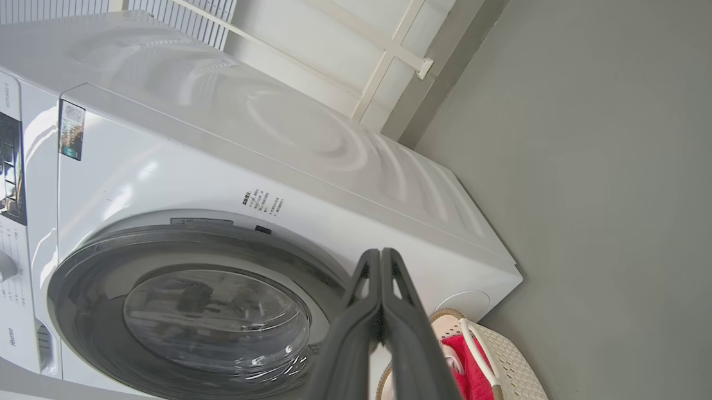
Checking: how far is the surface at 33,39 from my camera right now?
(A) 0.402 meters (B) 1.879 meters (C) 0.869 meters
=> (A) 0.402 meters
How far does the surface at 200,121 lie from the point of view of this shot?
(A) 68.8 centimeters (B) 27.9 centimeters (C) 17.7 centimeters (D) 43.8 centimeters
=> (D) 43.8 centimeters
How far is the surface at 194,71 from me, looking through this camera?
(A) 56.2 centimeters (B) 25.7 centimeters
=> (A) 56.2 centimeters
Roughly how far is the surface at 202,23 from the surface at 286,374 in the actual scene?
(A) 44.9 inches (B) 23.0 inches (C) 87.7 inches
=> (A) 44.9 inches
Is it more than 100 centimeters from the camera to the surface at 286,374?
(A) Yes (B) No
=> (B) No
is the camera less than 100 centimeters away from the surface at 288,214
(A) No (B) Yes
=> (B) Yes
